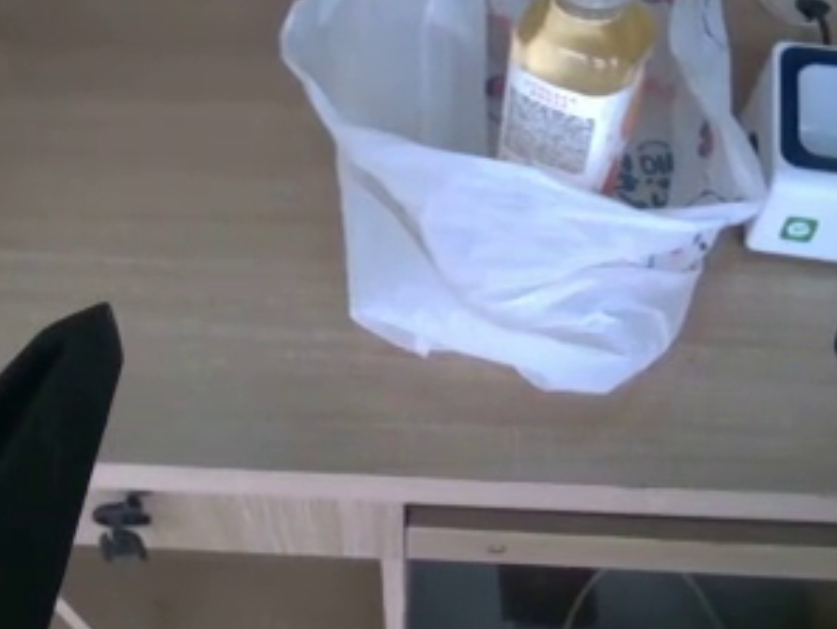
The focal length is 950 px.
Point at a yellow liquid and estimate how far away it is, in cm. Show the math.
Pixel: (579, 52)
Endpoints: (513, 36), (647, 53)
Size in the image = √((647 - 513)² + (53 - 36)²) = 135 px
True size ≈ 6.0 cm
Distance = focal length × true size / size in the image = 950 × 6.0 / 135 = 42.2 cm
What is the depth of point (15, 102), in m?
0.594
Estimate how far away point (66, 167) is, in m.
0.562
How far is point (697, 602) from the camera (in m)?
1.106
